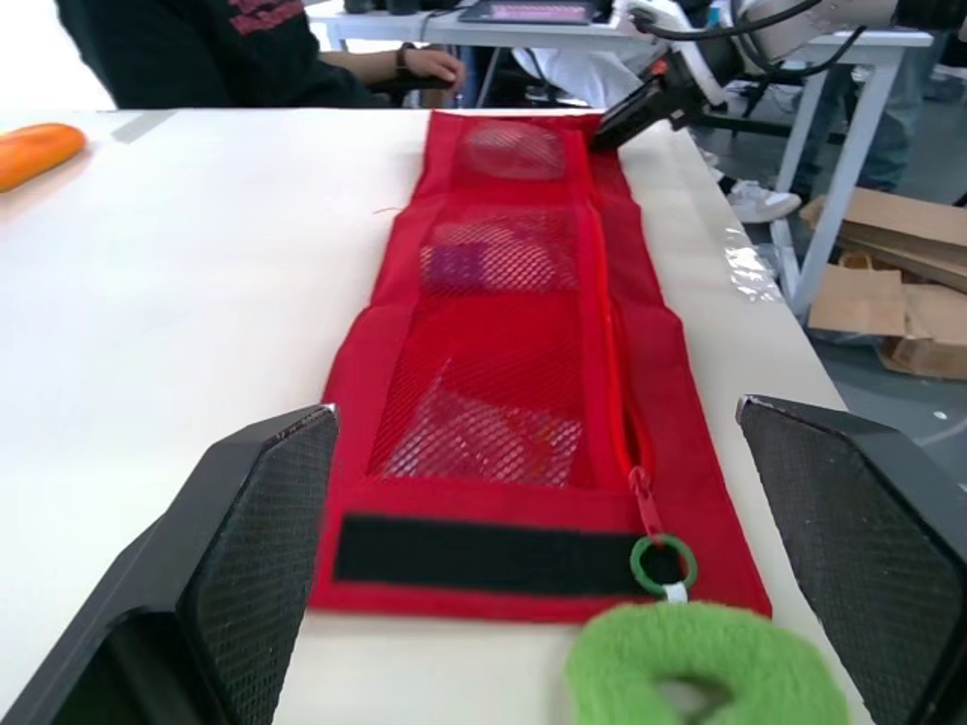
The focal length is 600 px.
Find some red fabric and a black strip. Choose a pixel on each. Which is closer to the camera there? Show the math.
Red fabric: at (511, 384), depth ~ 27.9 cm
Black strip: at (408, 552), depth ~ 21.2 cm
Comparison: 21.2 < 27.9
Closer: black strip
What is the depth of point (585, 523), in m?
0.224
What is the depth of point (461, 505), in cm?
22.8
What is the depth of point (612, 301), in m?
0.321
